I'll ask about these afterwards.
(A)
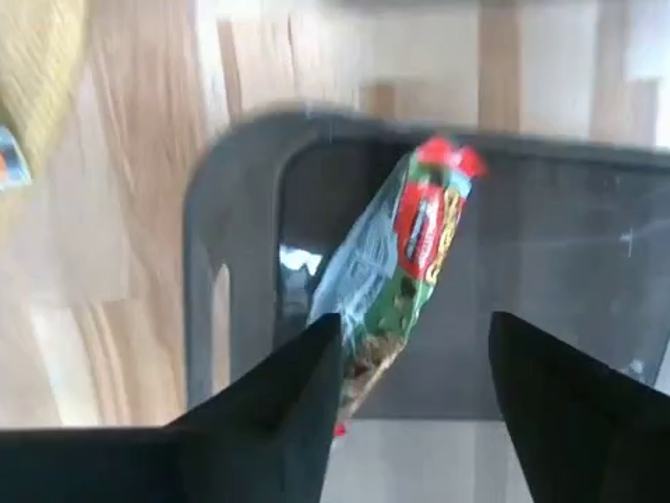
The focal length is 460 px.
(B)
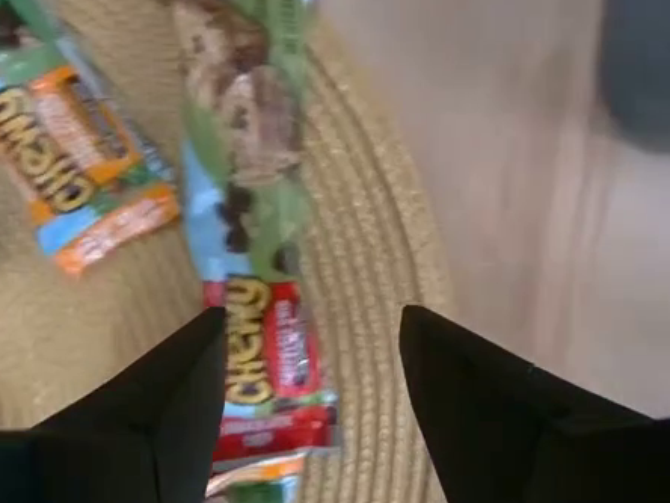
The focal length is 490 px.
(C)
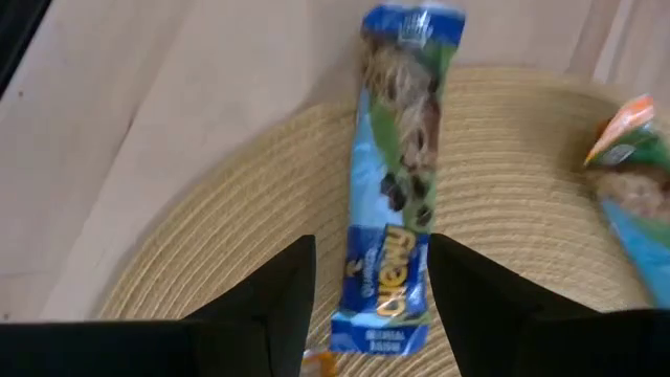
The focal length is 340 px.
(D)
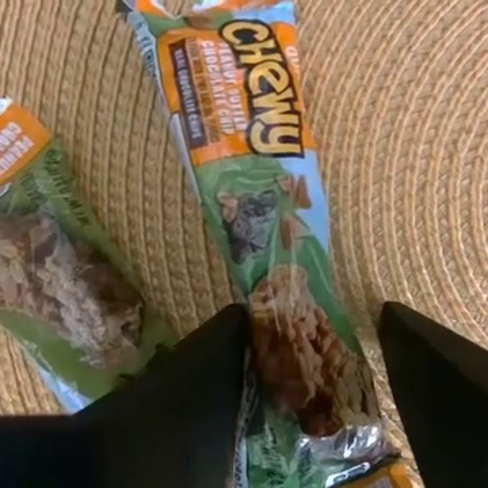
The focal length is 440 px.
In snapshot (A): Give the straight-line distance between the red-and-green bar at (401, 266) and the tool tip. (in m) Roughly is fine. 0.04
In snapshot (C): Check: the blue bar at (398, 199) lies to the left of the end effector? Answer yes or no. No.
